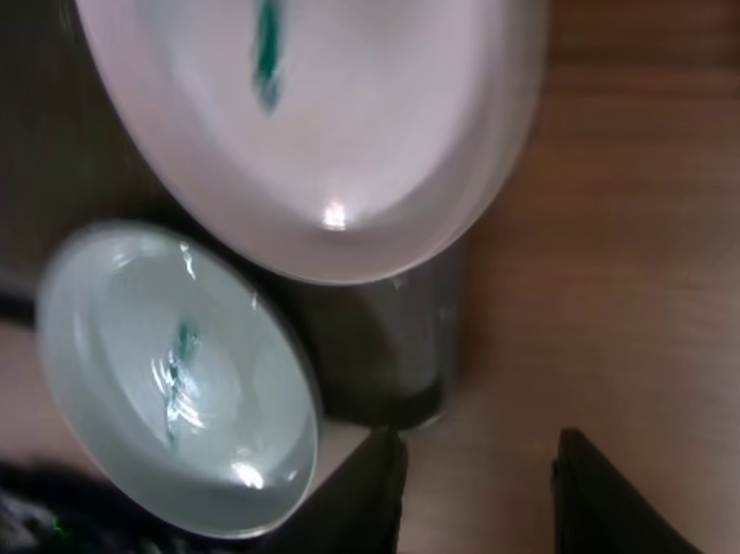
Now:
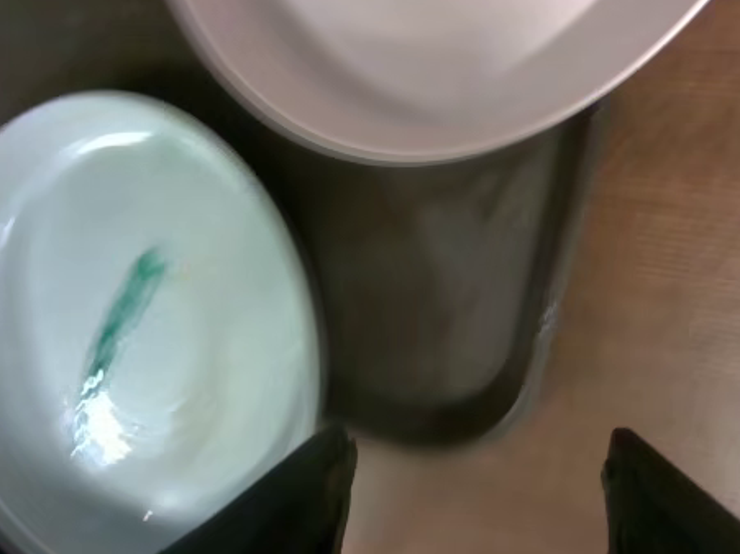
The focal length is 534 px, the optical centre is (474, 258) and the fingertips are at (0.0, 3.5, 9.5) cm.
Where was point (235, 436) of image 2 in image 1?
[277, 430]
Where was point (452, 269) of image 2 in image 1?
[388, 319]
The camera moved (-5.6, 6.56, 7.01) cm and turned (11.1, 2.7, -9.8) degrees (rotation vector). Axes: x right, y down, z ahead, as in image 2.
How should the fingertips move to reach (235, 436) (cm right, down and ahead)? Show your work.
In image 1: (277, 430)
Lens distortion: small
Corrected for the turn = (277, 430) rotated by (-11.1, -2.7, 9.8) degrees = (192, 514)
Disparity in y = 514 - 436 = 78 px
Pixels from centre = 514 - 258 = 256 px
Depth = (focal length * move down - pixels from centre * move ahead) / disparity = (534 * 6.56 - 256 * 7.01) / 78 = (3503.04 - 1794.56) / 78 = 1708.48 / 78 = 21.9 cm
Right of the camera = (x - centre x) * depth / focal length = (235 - 474) * 21.9 / 534 = -9.8 cm
Down from the camera = (y - centre y) * depth / focal length = (436 - 258) * 21.9 / 534 = 7.3 cm
Offset = (right, down, depth) - fingertips = (-9.8, 7.3, 21.9) - (0.0, 3.5, 9.5) = (-9.8, 3.8, 12.4) cm
Between the fingers? no
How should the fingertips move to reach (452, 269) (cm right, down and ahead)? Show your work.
In image 1: (388, 319)
Lens distortion: small
Corrected for the turn = (388, 319) rotated by (-11.1, -2.7, 9.8) degrees = (339, 409)
Disparity in y = 409 - 269 = 140 px
Pixels from centre = 409 - 258 = 151 px
Depth = (focal length * move down - pixels from centre * move ahead) / disparity = (534 * 6.56 - 151 * 7.01) / 140 = (3503.04 - 1058.51) / 140 = 2444.53 / 140 = 17.5 cm
Right of the camera = (x - centre x) * depth / focal length = (452 - 474) * 17.5 / 534 = -0.7 cm
Down from the camera = (y - centre y) * depth / focal length = (269 - 258) * 17.5 / 534 = 0.4 cm
Offset = (right, down, depth) - fingertips = (-0.7, 0.4, 17.5) - (0.0, 3.5, 9.5) = (-0.7, -3.1, 8.0) cm
Between the fingers? no
